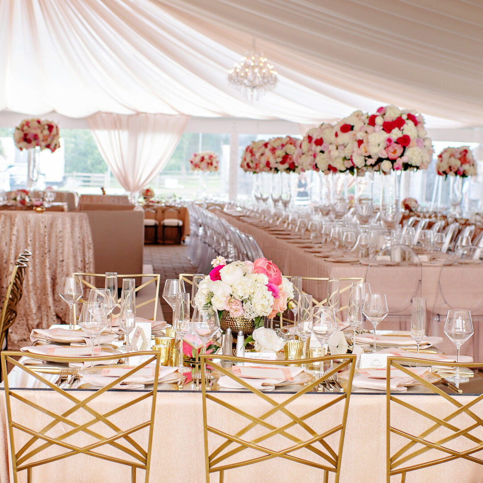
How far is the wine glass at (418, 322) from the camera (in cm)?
329.9
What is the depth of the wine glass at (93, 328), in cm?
316.6
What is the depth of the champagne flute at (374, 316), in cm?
331.8
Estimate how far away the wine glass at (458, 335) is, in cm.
304.5
